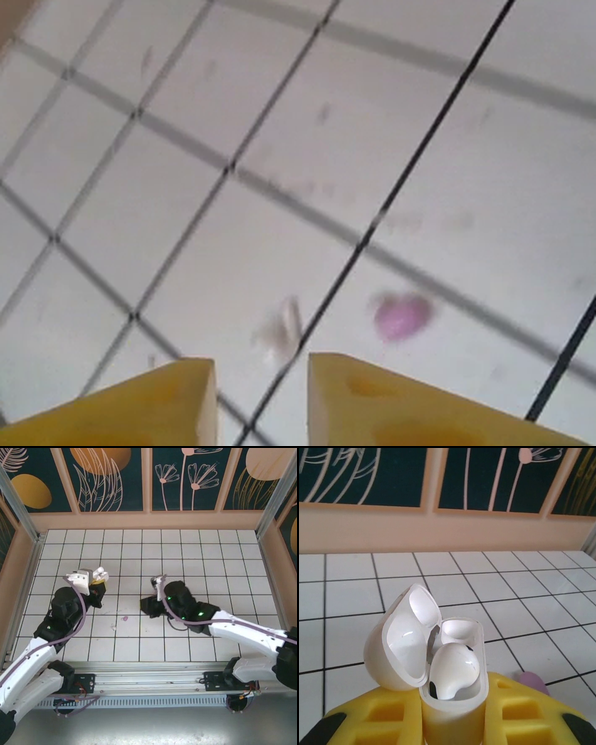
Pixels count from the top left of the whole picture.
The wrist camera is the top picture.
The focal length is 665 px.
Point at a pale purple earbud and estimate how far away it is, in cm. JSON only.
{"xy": [401, 315], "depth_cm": 29.0}
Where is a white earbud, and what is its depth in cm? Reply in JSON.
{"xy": [282, 327], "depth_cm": 32.0}
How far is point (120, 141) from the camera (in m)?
0.448
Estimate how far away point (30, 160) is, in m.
0.496
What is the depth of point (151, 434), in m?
0.069
